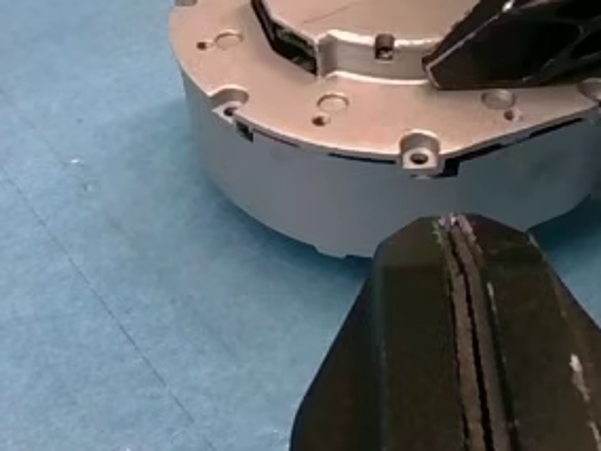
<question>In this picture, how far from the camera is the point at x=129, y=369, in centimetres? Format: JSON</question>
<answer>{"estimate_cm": 15.8}</answer>
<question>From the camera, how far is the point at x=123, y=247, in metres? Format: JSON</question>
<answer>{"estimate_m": 0.179}</answer>
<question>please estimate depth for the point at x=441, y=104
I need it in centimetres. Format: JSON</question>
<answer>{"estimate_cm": 14.1}</answer>
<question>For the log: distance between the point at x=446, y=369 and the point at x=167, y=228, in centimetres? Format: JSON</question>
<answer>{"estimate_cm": 12.1}</answer>
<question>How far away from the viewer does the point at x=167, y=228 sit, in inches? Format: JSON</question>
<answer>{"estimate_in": 7.2}</answer>
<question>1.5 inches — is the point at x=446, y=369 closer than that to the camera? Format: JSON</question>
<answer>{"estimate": false}</answer>
